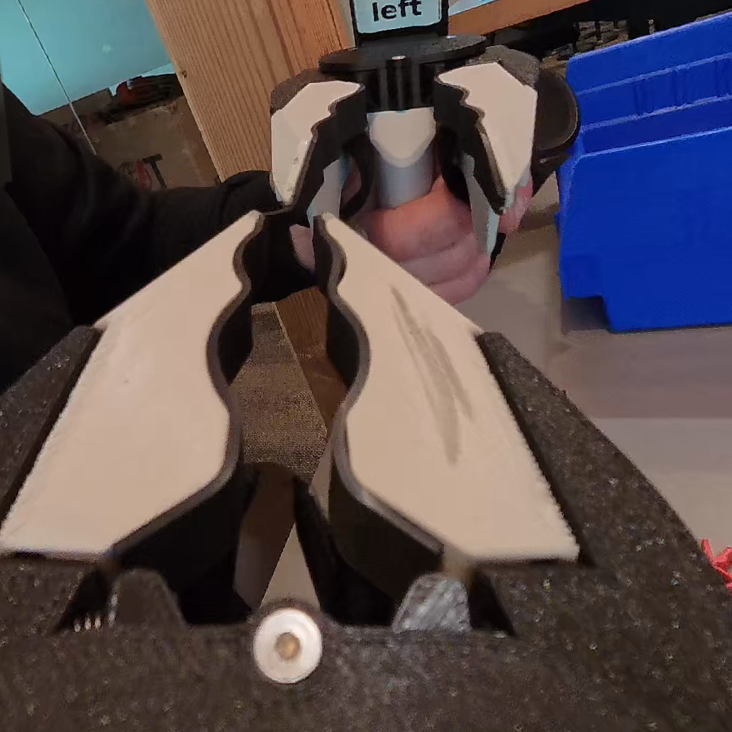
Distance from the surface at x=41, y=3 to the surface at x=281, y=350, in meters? 2.223 m
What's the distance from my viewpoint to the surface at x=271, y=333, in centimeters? 195.3 cm
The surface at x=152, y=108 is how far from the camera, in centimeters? 279.9 cm
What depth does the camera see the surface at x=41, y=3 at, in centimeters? 238.0 cm
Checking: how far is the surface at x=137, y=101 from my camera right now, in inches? 113.2 in
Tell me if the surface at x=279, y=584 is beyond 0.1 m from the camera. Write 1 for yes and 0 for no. 1
